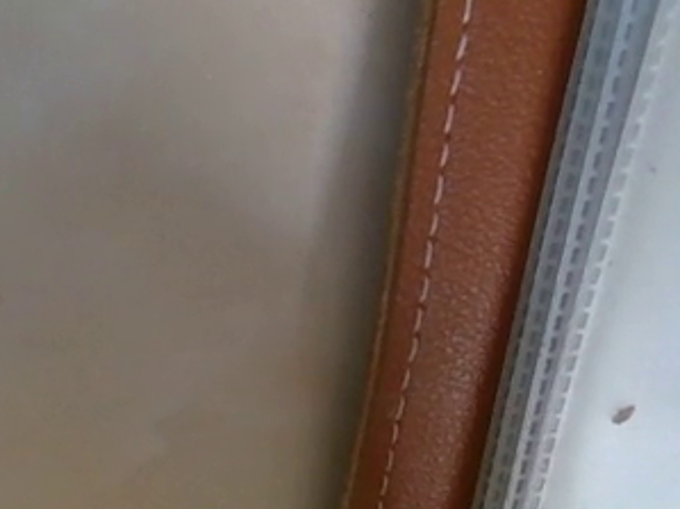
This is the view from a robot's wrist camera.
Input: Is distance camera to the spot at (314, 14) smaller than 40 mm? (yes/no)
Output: No.
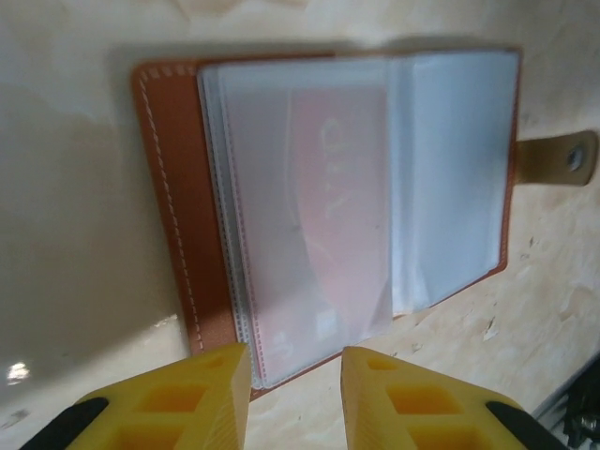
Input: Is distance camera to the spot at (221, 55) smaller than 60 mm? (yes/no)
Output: No.
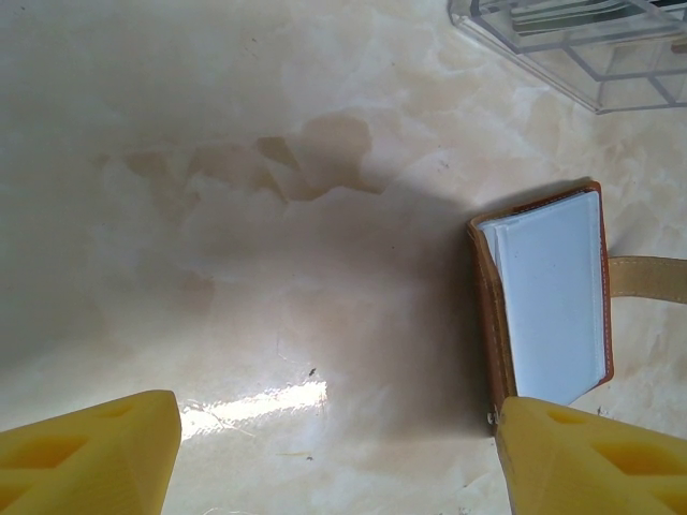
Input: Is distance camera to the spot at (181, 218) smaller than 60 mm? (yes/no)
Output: No.
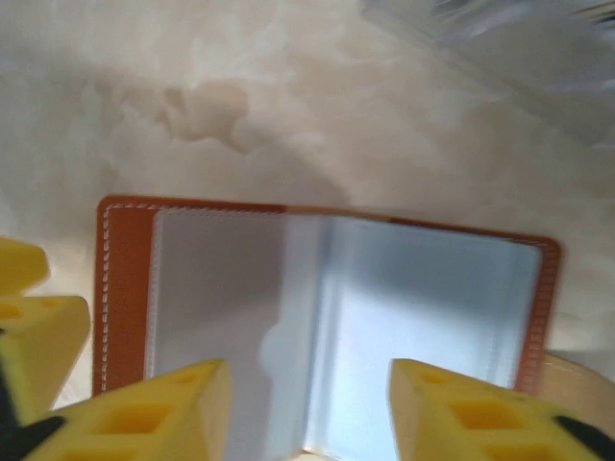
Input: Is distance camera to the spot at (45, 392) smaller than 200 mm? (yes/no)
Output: Yes.
